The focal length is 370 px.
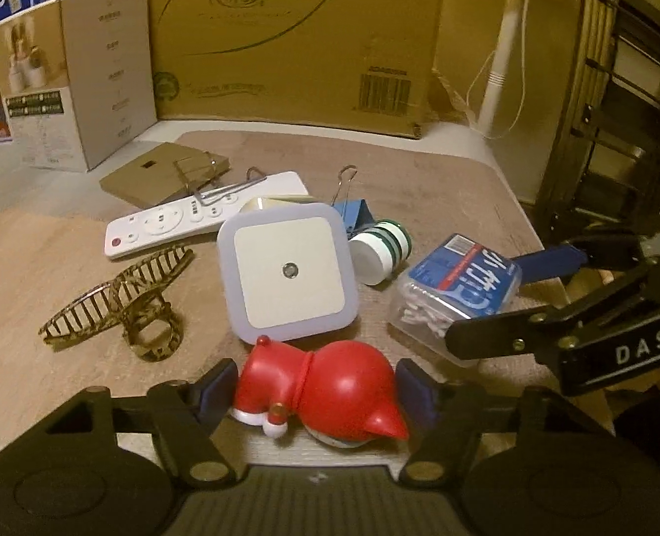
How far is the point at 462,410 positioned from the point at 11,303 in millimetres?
263

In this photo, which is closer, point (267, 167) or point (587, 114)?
point (267, 167)

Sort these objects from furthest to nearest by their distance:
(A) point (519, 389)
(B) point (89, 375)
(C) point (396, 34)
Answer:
(C) point (396, 34) → (A) point (519, 389) → (B) point (89, 375)

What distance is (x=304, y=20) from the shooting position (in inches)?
12.50

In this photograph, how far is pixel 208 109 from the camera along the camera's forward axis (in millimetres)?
393

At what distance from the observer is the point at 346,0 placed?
299mm

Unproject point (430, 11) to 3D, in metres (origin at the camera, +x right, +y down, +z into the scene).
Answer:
(0.104, -0.261, 0.298)

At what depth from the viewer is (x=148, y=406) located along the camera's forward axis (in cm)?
8.2

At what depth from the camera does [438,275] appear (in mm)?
180

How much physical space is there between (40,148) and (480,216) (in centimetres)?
44.2

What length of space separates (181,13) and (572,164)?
0.930 m

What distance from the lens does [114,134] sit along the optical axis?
32.4cm

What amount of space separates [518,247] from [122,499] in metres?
0.298

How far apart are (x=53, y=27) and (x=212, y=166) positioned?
0.683 ft

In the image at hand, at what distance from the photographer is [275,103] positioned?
1.265 feet

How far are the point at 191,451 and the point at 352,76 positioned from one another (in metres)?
0.385

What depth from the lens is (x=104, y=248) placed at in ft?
0.704

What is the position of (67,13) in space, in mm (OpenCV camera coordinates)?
(-222, -222, 196)

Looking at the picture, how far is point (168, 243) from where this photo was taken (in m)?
0.234

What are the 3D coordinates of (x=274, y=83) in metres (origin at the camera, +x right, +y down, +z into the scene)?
(-0.060, -0.204, 0.369)

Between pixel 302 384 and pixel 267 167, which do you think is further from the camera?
pixel 267 167

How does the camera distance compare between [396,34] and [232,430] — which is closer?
[232,430]

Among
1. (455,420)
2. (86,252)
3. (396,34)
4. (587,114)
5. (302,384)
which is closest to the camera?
(455,420)
